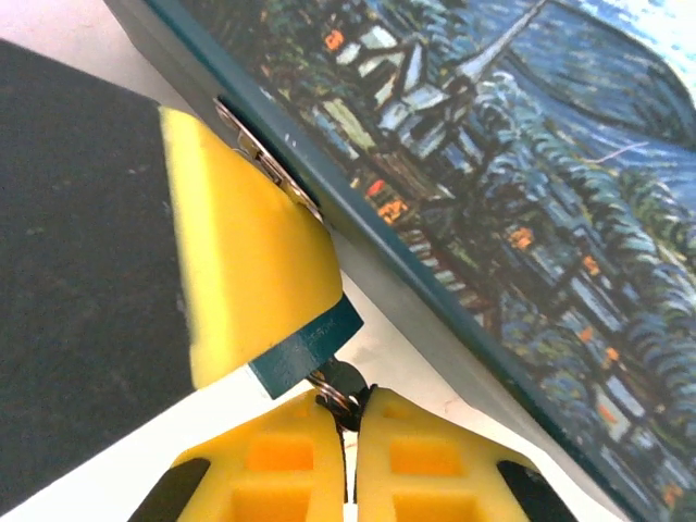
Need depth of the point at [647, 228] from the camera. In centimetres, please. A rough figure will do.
~6 centimetres.

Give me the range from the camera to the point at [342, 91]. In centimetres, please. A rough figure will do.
~6 centimetres.

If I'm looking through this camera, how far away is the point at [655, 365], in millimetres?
~62 millimetres.

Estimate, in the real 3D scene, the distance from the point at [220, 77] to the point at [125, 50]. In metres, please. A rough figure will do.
~0.09 metres.

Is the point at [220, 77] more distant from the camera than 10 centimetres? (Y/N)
N.

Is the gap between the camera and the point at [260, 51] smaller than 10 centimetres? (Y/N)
Y.

